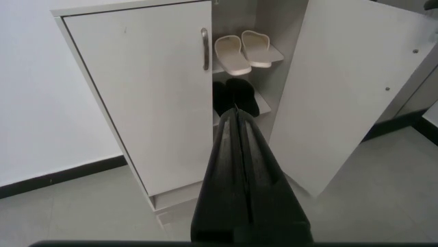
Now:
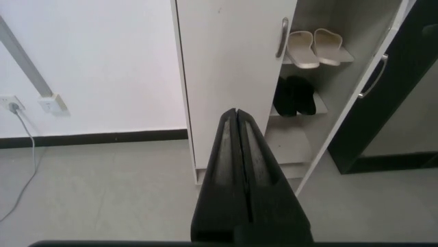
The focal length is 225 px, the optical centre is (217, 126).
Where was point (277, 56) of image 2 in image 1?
[205, 69]
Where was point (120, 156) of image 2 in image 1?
[59, 199]
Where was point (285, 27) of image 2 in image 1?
[206, 38]
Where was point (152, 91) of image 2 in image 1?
[82, 120]
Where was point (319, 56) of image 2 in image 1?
[250, 60]
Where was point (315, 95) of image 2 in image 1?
[256, 95]
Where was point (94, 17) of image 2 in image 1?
out of view
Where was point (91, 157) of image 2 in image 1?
[21, 208]
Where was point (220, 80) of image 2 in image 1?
[147, 103]
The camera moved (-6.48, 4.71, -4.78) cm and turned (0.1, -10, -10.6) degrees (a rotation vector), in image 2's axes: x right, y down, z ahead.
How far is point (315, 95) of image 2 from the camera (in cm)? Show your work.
Match in image 1: (256, 95)
Lens distortion: small
Without the rotation = (256, 95) rotated by (-0.1, 10, 10.6) degrees = (303, 106)
Shift in x = 303 - 315 = -12 px
Pixels from centre = 303 - 217 = 86 px
Depth = (focal length * move right - pixels from centre * move ahead) / shift = (225 * (-6.48) - 86 * (-4.78)) / (-12) = (-1458 - (-411.08)) / (-12) = -1046.92 / (-12) = 87.2 cm
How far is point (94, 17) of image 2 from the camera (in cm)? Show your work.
Match in image 1: out of view, so can't triangulate
Depth by eye ~ 72.4 cm
